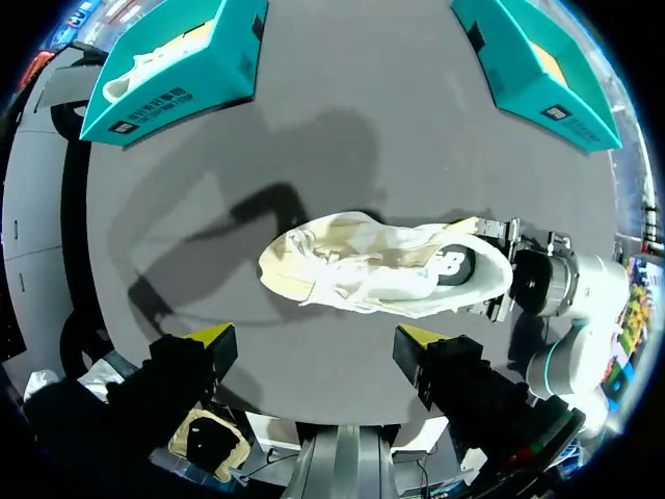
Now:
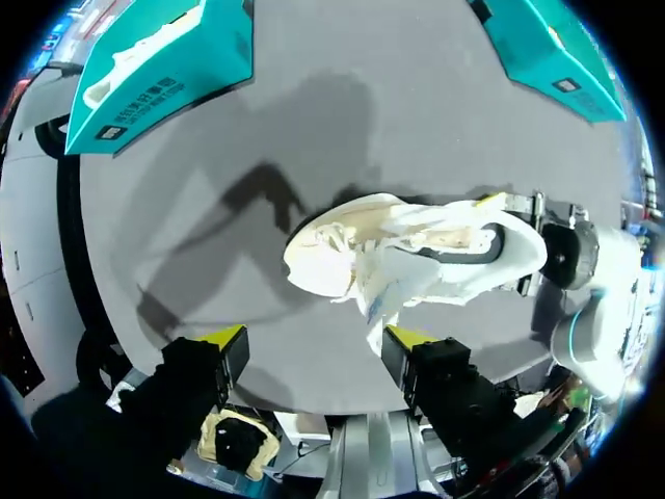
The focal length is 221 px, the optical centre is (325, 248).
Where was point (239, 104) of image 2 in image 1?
[243, 120]
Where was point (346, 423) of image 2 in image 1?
[317, 434]
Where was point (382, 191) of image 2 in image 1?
[358, 210]
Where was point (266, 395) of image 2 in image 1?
[239, 393]
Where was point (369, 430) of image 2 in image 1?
[338, 444]
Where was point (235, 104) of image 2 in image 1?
[239, 119]
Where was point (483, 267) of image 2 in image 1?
[450, 288]
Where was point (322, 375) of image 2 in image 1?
[290, 380]
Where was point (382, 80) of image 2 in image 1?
[370, 105]
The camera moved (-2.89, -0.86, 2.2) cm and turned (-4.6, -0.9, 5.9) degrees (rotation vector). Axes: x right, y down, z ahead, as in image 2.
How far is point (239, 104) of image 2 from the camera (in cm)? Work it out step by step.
In image 1: (243, 120)
Lens distortion: too large to triangulate
Estimated depth ≈ 23.8 cm
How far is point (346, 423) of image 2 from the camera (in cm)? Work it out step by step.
In image 1: (317, 434)
Lens distortion: too large to triangulate
Estimated depth ≈ 62.6 cm
